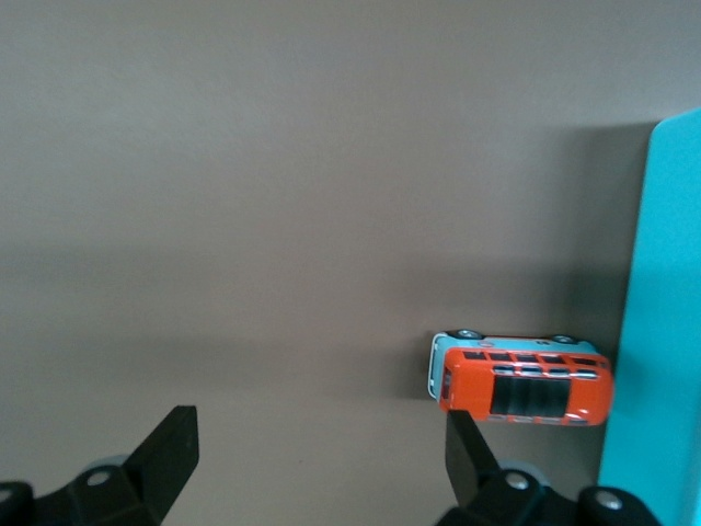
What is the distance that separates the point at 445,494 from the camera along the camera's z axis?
34.7 cm

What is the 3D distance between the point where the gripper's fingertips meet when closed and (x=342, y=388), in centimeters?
16.8

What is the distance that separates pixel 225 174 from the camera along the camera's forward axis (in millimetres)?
296

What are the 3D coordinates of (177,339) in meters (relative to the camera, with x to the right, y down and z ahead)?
(-0.132, 0.056, 0.319)

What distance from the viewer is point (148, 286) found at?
1.022 feet

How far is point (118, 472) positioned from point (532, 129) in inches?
11.77

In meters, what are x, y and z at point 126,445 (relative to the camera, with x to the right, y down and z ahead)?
(-0.181, 0.145, 0.336)

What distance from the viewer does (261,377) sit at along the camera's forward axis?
0.325m

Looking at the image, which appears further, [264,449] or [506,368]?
[264,449]

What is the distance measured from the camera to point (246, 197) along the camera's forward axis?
0.983 ft

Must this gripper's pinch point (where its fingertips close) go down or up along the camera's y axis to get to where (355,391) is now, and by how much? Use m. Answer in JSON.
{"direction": "down", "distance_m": 0.039}

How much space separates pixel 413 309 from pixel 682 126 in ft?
0.679

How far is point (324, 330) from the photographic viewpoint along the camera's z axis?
31.9cm

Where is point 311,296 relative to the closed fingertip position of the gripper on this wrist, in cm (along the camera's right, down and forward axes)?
(-2.0, -3.6, 15.0)

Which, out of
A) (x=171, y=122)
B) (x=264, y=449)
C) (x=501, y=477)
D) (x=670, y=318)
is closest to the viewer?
(x=501, y=477)

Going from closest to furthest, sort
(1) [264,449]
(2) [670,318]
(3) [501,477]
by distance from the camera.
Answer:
(3) [501,477] < (2) [670,318] < (1) [264,449]

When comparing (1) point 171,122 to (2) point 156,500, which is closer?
(2) point 156,500

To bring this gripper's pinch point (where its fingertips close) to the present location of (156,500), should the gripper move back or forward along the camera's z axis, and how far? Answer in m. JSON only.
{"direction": "back", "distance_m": 0.045}

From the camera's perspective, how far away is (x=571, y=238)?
307 mm

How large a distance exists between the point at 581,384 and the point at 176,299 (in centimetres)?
28.5

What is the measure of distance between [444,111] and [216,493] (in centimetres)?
34.5

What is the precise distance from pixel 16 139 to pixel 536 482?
364 mm

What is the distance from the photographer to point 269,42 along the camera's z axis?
28.0 cm

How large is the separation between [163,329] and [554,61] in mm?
336

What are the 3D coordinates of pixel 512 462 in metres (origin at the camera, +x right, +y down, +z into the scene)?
(0.125, 0.155, 0.330)

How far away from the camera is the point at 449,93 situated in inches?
11.29

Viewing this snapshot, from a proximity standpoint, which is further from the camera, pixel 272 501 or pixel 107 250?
pixel 272 501
